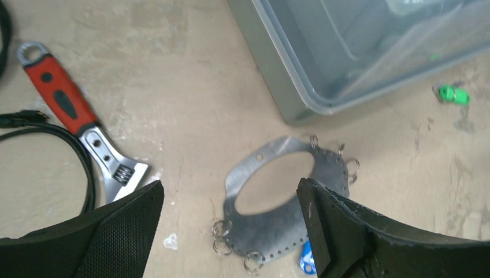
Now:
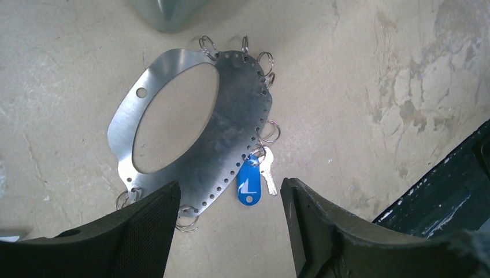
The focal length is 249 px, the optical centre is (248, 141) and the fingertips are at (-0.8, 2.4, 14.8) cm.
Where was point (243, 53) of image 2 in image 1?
[338, 155]
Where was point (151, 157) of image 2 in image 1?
[248, 203]
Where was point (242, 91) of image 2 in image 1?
[328, 181]
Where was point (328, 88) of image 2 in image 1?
[398, 203]
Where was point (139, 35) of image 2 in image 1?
[272, 121]
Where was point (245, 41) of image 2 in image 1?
[342, 147]
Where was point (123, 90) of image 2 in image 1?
[248, 151]
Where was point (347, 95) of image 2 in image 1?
[414, 215]
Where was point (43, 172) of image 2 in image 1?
[179, 184]
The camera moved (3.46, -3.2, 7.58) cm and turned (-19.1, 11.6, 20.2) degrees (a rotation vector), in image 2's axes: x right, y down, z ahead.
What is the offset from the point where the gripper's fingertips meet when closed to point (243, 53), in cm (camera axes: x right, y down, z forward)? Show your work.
Same point in image 1: (338, 155)
Lens distortion: small
With the camera's turn undone = (338, 155) rotated by (19.1, -11.6, -20.2) degrees = (273, 49)
Parallax in x = 273 - 243 = 30 px
Pixels from centre = 273 - 248 = 25 px
Depth = (focal length * move right - pixels from centre * move ahead) / parallax = (249 * 3.46 - 25 * 7.58) / 30 = (861.54 - 189.5) / 30 = 672.04 / 30 = 22.4 cm
Right of the camera = (x - centre x) * depth / focal length = (243 - 248) * 22.4 / 249 = -0.4 cm
Down from the camera = (y - centre y) * depth / focal length = (53 - 141) * 22.4 / 249 = -7.9 cm
From the fingertips = (right, down, depth) - fingertips = (-0.4, -7.9, 22.4) - (-0.8, 2.4, 14.8) = (0.4, -10.3, 7.6) cm
Between the fingers? no
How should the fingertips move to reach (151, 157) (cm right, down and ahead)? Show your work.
Same point in image 1: (248, 203)
Lens distortion: small
With the camera's turn undone = (248, 203) rotated by (19.1, -11.6, -20.2) degrees = (205, 126)
Parallax in x = 205 - 151 = 54 px
Pixels from centre = 205 - 248 = -43 px
Depth = (focal length * move right - pixels from centre * move ahead) / parallax = (249 * 3.46 - (-43) * 7.58) / 54 = (861.54 - (-325.94)) / 54 = 1187.48 / 54 = 22.0 cm
Right of the camera = (x - centre x) * depth / focal length = (151 - 248) * 22.0 / 249 = -8.6 cm
Down from the camera = (y - centre y) * depth / focal length = (157 - 141) * 22.0 / 249 = 1.4 cm
From the fingertips = (right, down, depth) - fingertips = (-8.6, 1.4, 22.0) - (-0.8, 2.4, 14.8) = (-7.8, -1.0, 7.2) cm
Between the fingers? no
